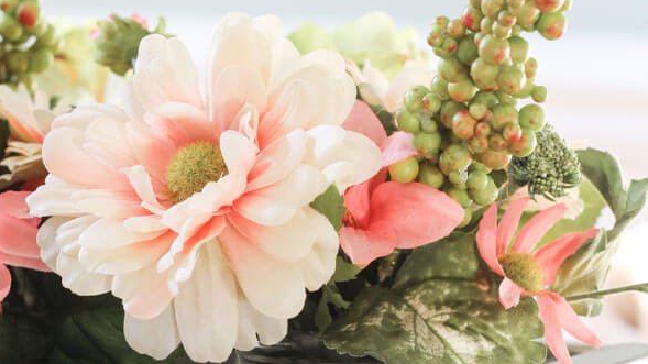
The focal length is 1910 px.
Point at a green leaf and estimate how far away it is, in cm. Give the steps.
Pixel: (446, 340)
Edges: (336, 321), (544, 359)
Span in the image = √((544 − 336)² + (359 − 321)²) = 211 px
Actual span ≈ 6.8 cm
Distance from the camera = focal length × actual span ÷ span in the image = 1910 × 6.8 ÷ 211 = 61.6 cm
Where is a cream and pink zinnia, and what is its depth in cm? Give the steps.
Pixel: (206, 189)
Edges: (116, 293), (324, 51)
Span in the image = √((324 − 116)² + (293 − 51)²) = 319 px
Actual span ≈ 9.9 cm
Distance from the camera = focal length × actual span ÷ span in the image = 1910 × 9.9 ÷ 319 = 59.3 cm
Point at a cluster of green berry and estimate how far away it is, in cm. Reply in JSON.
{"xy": [495, 37], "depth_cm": 58.0}
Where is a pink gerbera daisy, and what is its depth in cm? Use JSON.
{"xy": [535, 267], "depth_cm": 63.3}
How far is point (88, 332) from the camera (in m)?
0.666
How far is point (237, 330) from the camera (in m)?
0.594
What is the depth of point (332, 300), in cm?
64.7
